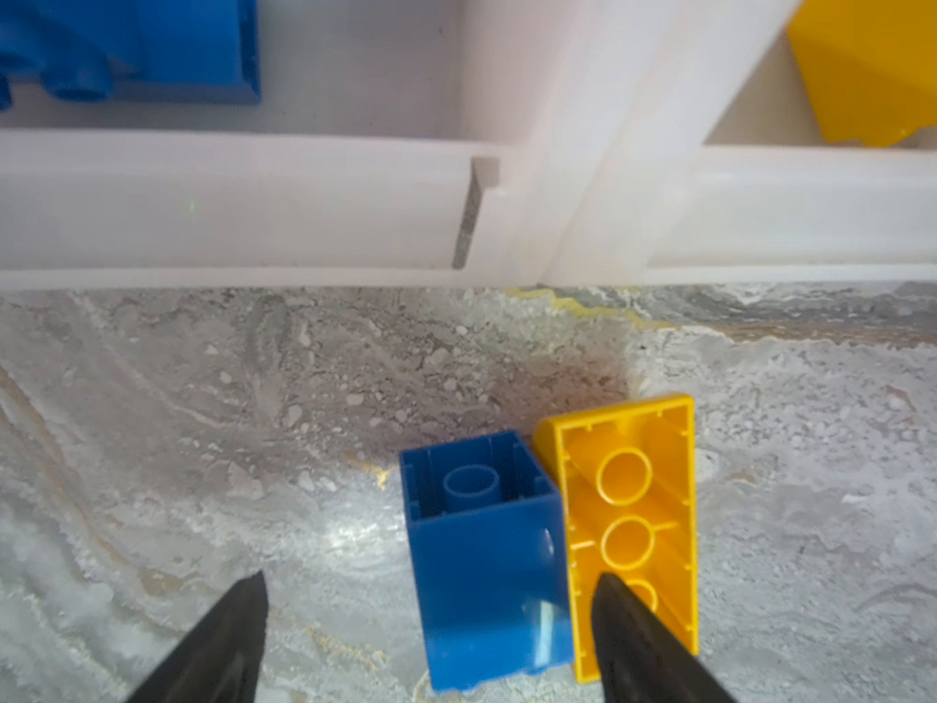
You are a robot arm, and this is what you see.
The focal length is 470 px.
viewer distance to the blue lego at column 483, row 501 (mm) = 97
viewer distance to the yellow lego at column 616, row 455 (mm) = 106
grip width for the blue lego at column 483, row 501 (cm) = 3.1
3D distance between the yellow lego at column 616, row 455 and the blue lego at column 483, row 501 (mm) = 33
